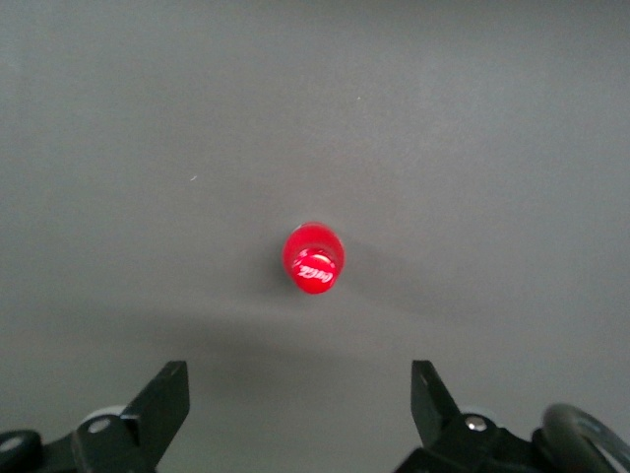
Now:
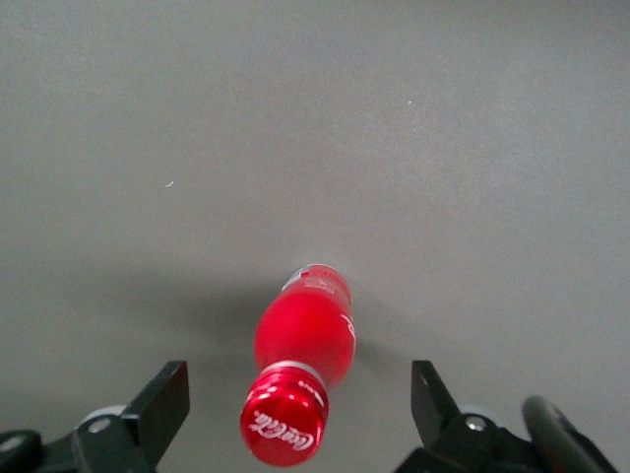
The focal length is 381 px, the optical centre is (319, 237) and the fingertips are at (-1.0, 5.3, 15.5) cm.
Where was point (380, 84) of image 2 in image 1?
[336, 87]
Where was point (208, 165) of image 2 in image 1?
[220, 160]
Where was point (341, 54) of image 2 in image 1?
[306, 70]
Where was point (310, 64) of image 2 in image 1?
[285, 79]
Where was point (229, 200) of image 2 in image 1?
[239, 184]
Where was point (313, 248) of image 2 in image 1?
[305, 210]
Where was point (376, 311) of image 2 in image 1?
[358, 249]
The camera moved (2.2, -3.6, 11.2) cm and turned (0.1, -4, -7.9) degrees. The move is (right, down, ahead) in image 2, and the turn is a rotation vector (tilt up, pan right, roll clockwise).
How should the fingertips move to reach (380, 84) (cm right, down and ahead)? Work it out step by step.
Same point in image 1: (336, 87)
Lens distortion: small
Without the rotation = (336, 87) rotated by (-0.1, 4, 7.9) degrees = (383, 92)
Disparity in y = 92 − 84 = 8 px, too small to triangulate
Depth by eye ≈ 28.2 cm
Right of the camera = (x − centre x) × depth / focal length = (380 − 319) × 28.2 / 381 = 4.5 cm
Down from the camera = (y − centre y) × depth / focal length = (84 − 237) × 28.2 / 381 = -11.3 cm
Offset = (right, down, depth) − fingertips = (4.5, -11.3, 28.2) − (-1.0, 5.3, 15.5) = (5.5, -16.6, 12.7) cm
Between the fingers? no
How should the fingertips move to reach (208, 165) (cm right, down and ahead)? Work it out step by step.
Same point in image 1: (220, 160)
Lens distortion: small
Without the rotation = (220, 160) rotated by (-0.1, 4, 7.9) degrees = (259, 151)
Disparity in x = 259 − 208 = 51 px
Pixels from centre = 259 − 319 = -60 px
Depth = (focal length × move right − pixels from centre × move ahead) / disparity = (381 × 2.2 − (-60) × 11.2) / 51 = (838.2 − (-672)) / 51 = 1510.2 / 51 = 29.6 cm
Right of the camera = (x − centre x) × depth / focal length = (208 − 319) × 29.6 / 381 = -8.6 cm
Down from the camera = (y − centre y) × depth / focal length = (165 − 237) × 29.6 / 381 = -5.6 cm
Offset = (right, down, depth) − fingertips = (-8.6, -5.6, 29.6) − (-1.0, 5.3, 15.5) = (-7.6, -10.9, 14.1) cm
Between the fingers? no
